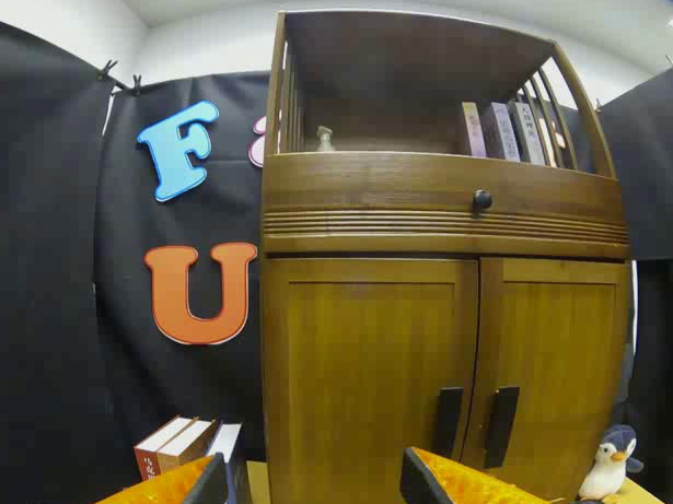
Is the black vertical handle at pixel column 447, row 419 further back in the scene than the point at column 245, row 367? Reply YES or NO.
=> NO
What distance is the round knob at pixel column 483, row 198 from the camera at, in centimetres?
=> 40.4 centimetres
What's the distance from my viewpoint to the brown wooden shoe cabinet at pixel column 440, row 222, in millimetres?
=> 411 millimetres
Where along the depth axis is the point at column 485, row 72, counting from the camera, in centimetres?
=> 64.0 centimetres
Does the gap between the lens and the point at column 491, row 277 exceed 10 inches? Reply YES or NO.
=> YES
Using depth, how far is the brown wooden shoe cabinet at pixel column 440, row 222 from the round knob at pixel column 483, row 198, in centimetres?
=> 6.7 centimetres
